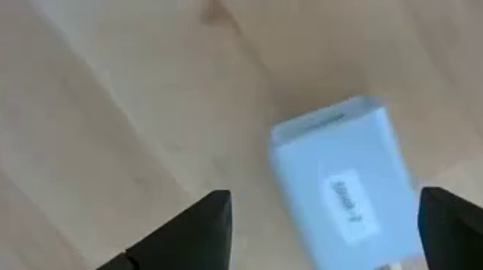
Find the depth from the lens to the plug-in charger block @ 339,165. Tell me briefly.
13.5 centimetres or so.
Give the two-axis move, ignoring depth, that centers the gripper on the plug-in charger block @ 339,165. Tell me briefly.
Go 0.3 centimetres to the right and 0.0 centimetres up.
